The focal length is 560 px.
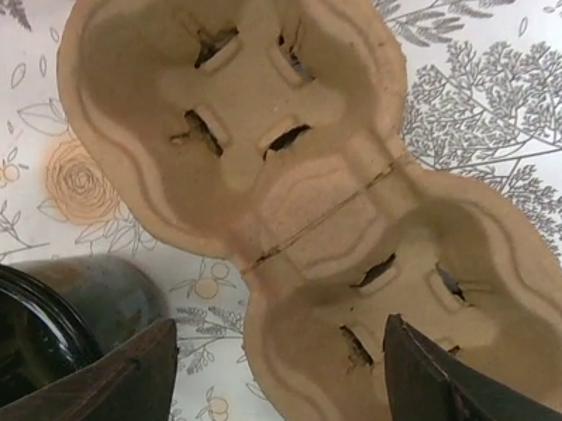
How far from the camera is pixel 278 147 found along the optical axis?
0.222m

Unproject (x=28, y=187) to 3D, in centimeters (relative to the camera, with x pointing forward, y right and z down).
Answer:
(27.0, -12.2, -1.1)

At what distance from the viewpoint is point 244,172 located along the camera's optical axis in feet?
0.746

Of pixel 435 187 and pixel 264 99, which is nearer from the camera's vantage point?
pixel 435 187

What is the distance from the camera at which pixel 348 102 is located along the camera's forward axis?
0.203 m

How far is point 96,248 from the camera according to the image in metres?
0.269

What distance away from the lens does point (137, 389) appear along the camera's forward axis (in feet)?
0.344

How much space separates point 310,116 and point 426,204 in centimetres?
6.1

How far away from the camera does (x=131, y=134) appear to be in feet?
0.633

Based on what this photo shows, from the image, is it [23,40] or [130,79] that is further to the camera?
[23,40]

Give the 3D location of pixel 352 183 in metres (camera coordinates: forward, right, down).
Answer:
(0.179, 0.023, -0.008)

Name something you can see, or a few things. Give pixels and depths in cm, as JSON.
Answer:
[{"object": "cardboard cup carrier", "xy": [255, 128], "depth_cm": 22.4}]

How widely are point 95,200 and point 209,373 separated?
100mm

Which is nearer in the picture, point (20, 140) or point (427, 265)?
point (427, 265)

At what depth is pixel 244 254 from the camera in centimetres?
18.9

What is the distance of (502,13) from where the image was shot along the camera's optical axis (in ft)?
0.771

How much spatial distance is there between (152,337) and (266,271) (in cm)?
7.1

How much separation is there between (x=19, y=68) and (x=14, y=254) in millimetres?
89
